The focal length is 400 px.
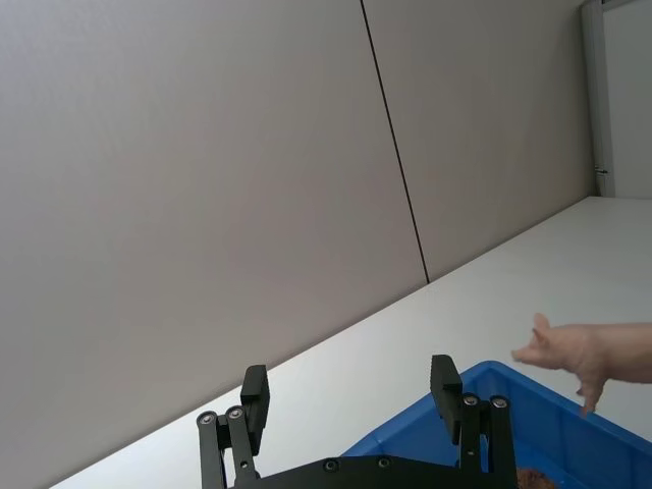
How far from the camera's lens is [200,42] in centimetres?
45.6

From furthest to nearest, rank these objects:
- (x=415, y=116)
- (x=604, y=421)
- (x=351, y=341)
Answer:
(x=415, y=116), (x=351, y=341), (x=604, y=421)

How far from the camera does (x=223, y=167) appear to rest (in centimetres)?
48.8

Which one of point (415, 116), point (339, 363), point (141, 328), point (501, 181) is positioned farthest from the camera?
point (501, 181)

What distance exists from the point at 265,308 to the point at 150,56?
0.330 meters

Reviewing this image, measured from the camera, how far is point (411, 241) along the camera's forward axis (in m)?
0.630

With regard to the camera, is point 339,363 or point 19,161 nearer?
point 19,161

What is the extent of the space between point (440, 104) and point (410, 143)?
0.081m

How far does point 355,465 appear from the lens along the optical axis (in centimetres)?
12.0

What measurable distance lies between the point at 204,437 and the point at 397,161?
50.7 cm

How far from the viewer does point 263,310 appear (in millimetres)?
539

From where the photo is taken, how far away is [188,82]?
457 mm

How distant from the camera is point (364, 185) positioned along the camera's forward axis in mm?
577

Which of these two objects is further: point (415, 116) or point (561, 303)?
point (415, 116)

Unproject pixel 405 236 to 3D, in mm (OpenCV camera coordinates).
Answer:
(121, -3, 624)

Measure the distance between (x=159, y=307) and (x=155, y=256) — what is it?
6.2 centimetres

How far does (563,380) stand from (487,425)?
30.0 cm

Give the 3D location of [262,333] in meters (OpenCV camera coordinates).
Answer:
(-0.088, 0.129, 0.544)

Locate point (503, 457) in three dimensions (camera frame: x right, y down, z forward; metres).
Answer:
(0.060, 0.075, 0.136)

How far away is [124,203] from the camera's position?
447 mm

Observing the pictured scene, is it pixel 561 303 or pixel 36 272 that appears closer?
pixel 36 272

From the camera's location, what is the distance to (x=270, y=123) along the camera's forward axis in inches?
19.86

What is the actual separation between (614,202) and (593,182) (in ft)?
0.244
